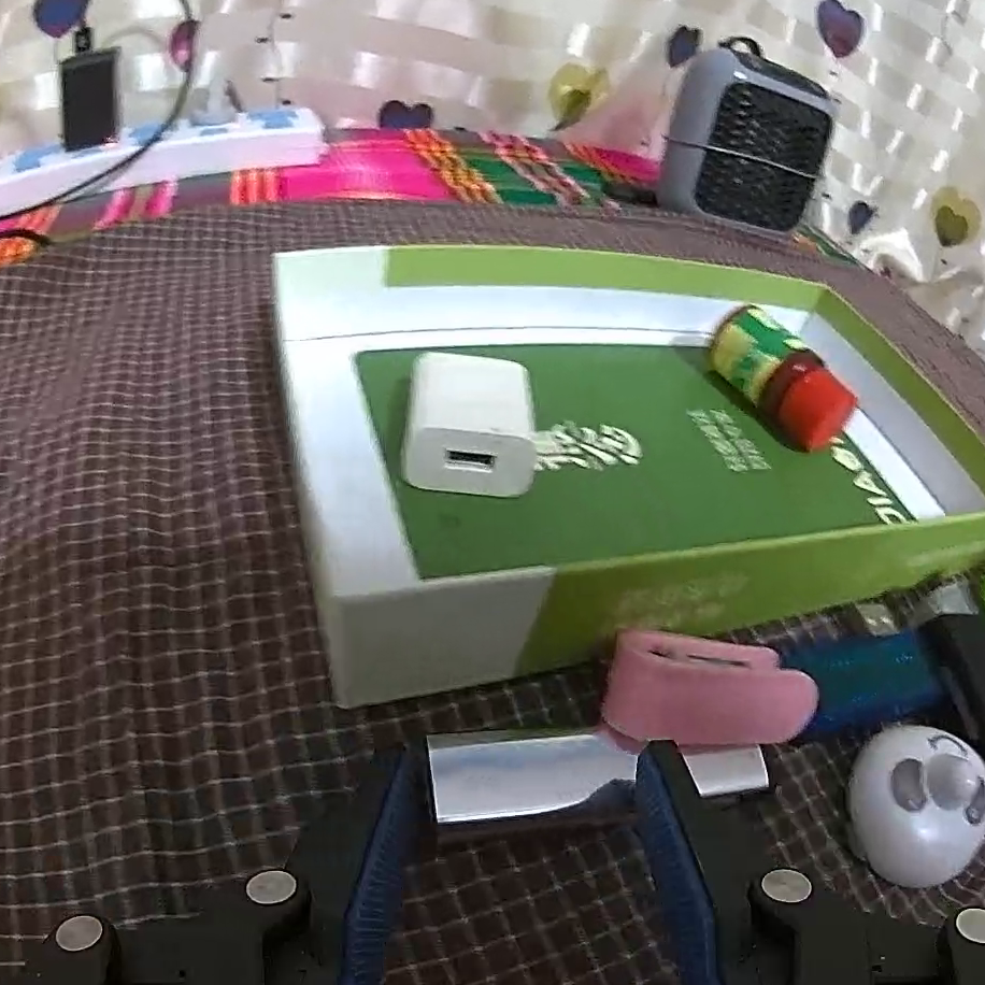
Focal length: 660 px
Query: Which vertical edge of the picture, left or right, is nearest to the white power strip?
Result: left
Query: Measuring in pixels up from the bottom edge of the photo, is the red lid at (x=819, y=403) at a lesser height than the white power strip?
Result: yes
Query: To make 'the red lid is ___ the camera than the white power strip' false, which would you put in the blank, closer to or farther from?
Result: farther from
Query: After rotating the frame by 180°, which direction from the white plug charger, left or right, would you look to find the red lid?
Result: left
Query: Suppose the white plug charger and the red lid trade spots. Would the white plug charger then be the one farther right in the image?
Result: yes
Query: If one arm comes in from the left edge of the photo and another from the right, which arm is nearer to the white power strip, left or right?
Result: left
